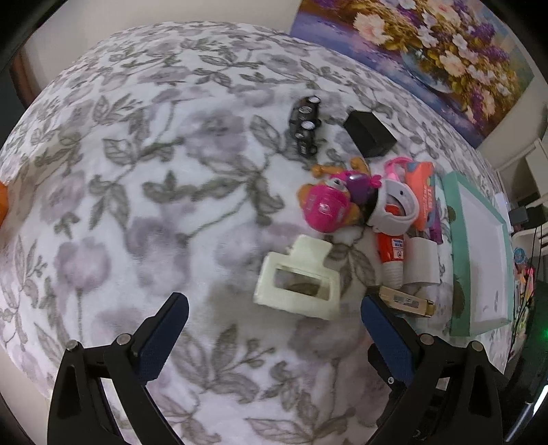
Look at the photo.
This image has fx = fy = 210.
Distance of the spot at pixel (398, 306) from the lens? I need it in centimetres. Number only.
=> 14.2
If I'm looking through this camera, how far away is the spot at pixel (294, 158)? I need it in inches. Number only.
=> 7.2
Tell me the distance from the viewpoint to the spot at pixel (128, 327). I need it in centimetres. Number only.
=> 11.3
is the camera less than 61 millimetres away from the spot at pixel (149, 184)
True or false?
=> false
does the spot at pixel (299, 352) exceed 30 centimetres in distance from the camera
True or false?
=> false
